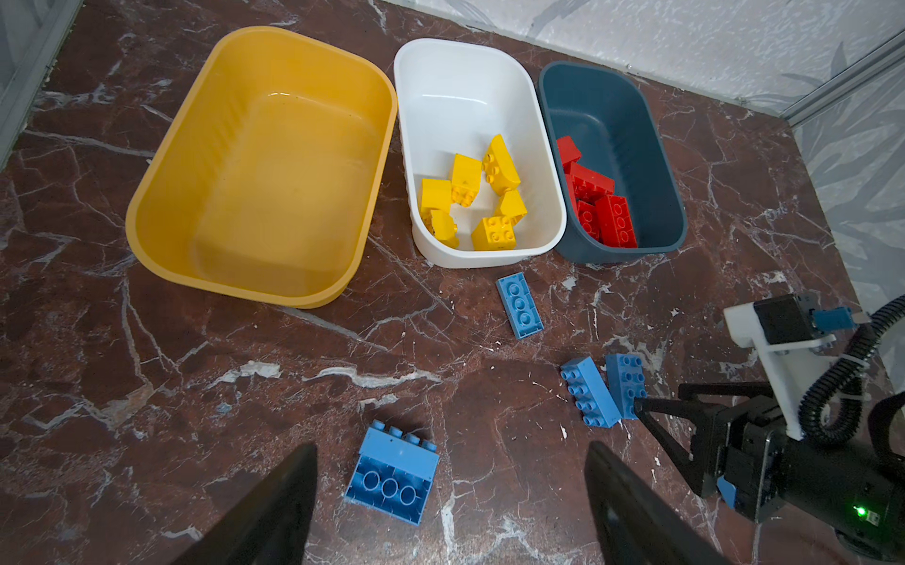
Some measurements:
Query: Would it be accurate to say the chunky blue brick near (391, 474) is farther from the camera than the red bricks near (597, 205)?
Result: no
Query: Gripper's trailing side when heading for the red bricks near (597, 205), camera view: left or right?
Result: left
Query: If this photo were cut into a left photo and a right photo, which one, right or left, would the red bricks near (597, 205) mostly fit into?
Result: right
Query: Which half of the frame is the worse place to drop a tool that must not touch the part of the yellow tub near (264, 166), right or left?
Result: left
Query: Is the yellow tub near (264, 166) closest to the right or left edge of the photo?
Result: left
